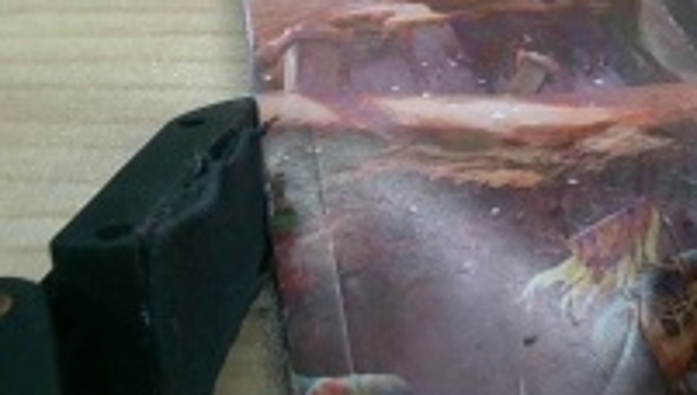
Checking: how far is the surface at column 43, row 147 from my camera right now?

119 millimeters

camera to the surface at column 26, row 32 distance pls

128 millimeters

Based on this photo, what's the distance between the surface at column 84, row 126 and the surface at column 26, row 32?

22 millimeters

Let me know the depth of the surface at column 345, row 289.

90 millimeters

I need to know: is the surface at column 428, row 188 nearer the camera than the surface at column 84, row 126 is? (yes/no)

Yes

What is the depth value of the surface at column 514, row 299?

89 millimeters

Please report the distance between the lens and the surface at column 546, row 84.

103 millimeters

